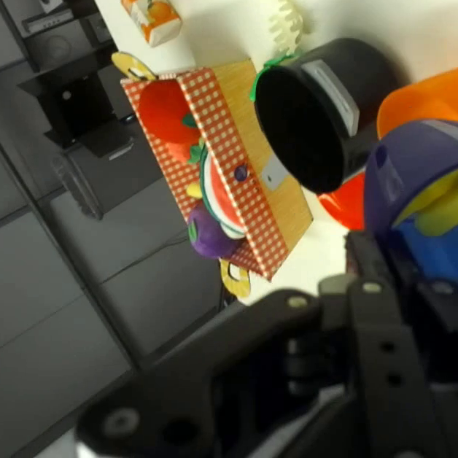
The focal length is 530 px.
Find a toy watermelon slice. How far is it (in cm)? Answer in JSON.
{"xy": [222, 203], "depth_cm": 60.2}
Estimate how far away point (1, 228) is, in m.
2.642
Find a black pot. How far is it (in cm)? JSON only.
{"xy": [373, 82], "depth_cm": 40.2}
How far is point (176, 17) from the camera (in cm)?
67.5
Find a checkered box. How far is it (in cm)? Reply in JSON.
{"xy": [253, 217], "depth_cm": 60.4}
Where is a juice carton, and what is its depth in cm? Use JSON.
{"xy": [151, 9], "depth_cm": 66.6}
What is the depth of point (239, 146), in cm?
58.7
